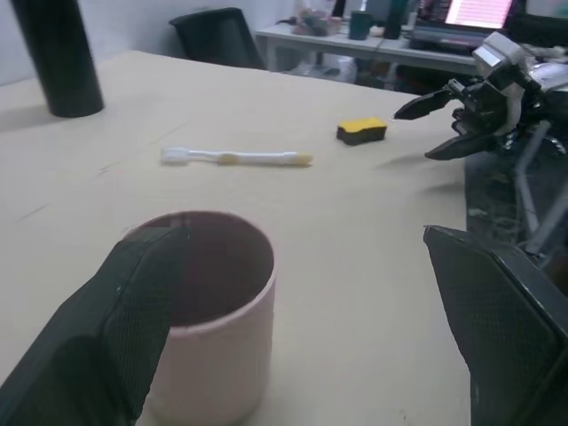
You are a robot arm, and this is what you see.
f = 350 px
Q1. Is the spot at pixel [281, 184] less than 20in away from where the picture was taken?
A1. Yes

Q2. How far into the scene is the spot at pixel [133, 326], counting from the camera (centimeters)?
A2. About 6.6cm from the camera.

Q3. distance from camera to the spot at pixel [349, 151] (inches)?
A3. Close to 18.8in.

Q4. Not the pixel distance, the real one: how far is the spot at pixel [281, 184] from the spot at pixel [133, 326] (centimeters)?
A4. Roughly 34.3cm in a straight line.

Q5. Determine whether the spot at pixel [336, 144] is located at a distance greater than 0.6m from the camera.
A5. No

